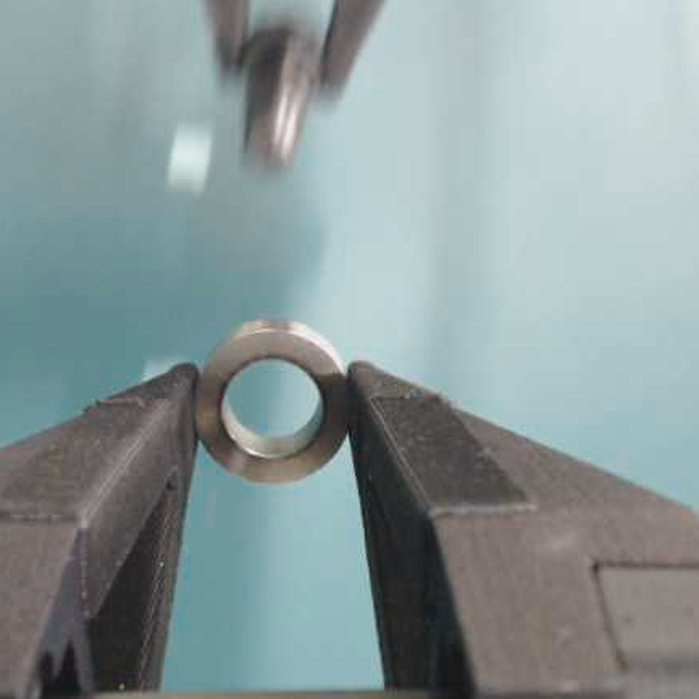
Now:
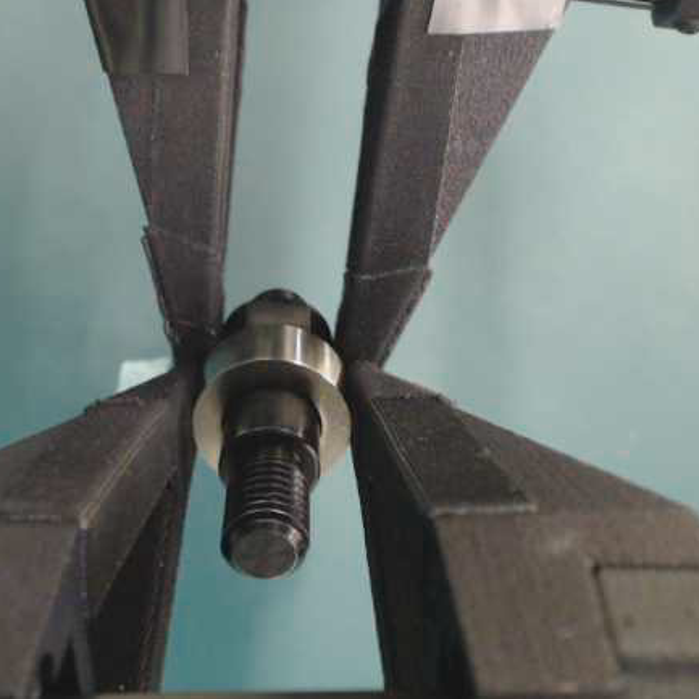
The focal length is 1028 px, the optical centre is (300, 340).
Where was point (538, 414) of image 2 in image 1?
[499, 235]
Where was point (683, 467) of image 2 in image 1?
[617, 279]
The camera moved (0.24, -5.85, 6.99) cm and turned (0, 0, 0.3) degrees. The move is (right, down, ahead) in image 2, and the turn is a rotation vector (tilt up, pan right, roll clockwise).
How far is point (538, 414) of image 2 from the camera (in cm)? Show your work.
In image 1: (499, 235)
Lens distortion: small
With the camera's turn undone = (499, 235) rotated by (0, 0, -0.3) degrees = (498, 234)
Shift in y = 234 - 414 = -180 px
Pixels from centre = 234 - 340 = -106 px
Depth = (focal length * move down - pixels from centre * move ahead) / shift = (1028 * (-5.85) - (-106) * 6.99) / (-180) = (-6013.8 - (-740.94)) / (-180) = -5272.86 / (-180) = 29.3 cm
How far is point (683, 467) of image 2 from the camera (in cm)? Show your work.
In image 1: (617, 279)
Lens distortion: small
With the camera's turn undone = (617, 279) rotated by (0, 0, -0.3) degrees = (617, 277)
Shift in y = 277 - 467 = -190 px
Pixels from centre = 277 - 340 = -63 px
Depth = (focal length * move down - pixels from centre * move ahead) / shift = (1028 * (-5.85) - (-63) * 6.99) / (-190) = (-6013.8 - (-440.37)) / (-190) = -5573.43 / (-190) = 29.3 cm
